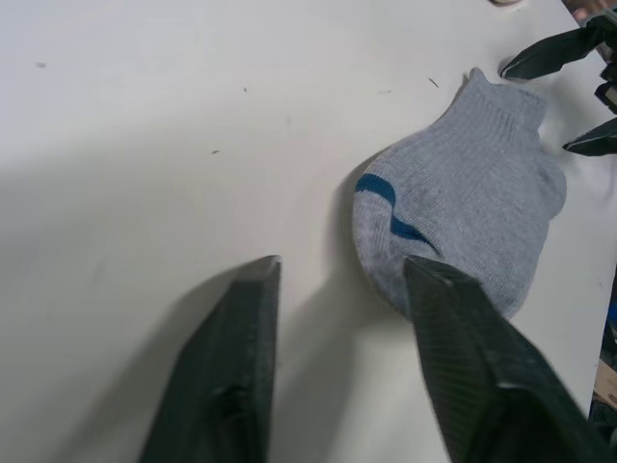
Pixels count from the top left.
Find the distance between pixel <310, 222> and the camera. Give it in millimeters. 121 millimeters
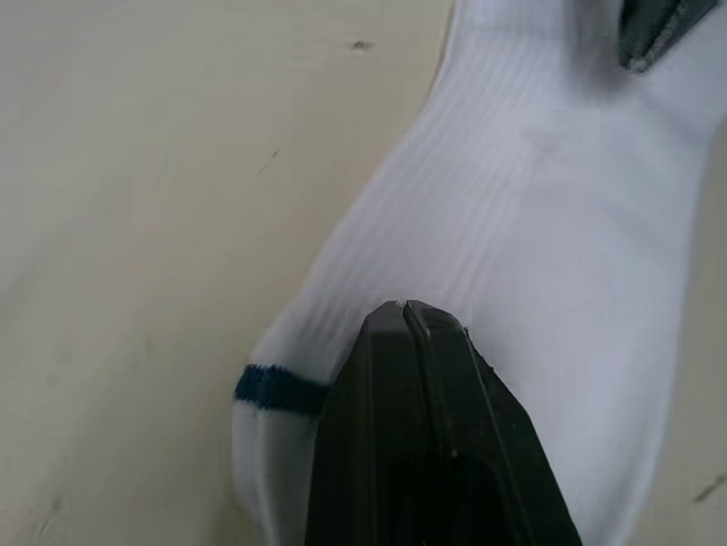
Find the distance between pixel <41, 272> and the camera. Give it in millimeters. 116 millimeters
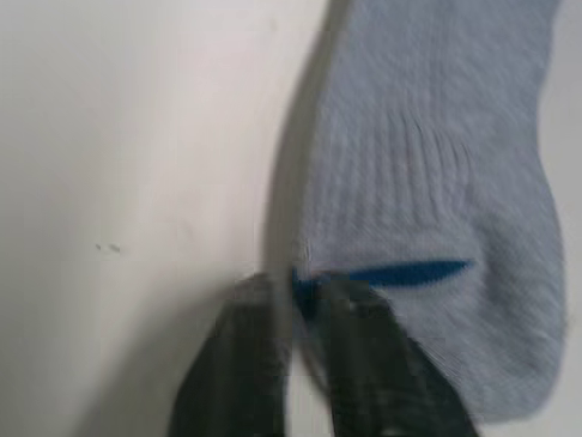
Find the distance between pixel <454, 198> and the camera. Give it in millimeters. 122 millimeters
